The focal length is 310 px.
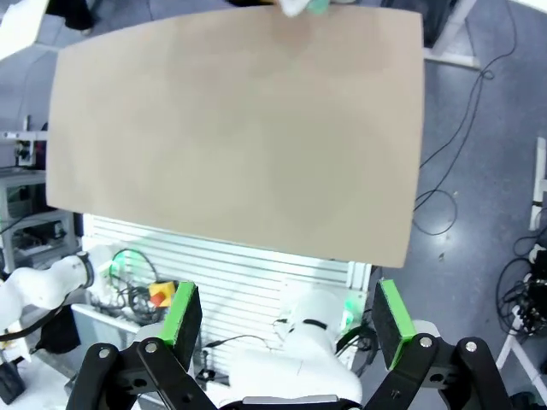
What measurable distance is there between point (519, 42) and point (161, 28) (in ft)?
5.795

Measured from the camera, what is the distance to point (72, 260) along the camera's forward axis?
2.904 ft

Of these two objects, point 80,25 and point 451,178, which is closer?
point 451,178

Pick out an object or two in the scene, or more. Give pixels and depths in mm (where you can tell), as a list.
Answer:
- brown tabletop (232, 128): 713 mm
- towels (319, 6)

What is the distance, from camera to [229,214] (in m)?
0.744

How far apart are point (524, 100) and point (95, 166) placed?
1.964 meters

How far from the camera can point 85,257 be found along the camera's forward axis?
0.927 metres

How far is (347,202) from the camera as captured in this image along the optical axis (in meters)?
0.666

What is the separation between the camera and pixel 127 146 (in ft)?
2.637

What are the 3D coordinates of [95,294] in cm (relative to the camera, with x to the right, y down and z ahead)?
(-73.5, 34.5, 109.3)

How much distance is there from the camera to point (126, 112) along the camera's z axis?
31.10 inches

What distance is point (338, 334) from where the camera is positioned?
74.4 centimetres

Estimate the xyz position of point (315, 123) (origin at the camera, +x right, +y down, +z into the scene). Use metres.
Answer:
(0.089, -0.190, 0.661)

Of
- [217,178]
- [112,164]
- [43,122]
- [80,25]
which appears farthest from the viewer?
[43,122]

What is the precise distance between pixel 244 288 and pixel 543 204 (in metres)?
1.590

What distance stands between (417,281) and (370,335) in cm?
84.6

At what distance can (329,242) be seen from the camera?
68.8 cm

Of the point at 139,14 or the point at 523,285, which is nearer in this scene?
the point at 523,285
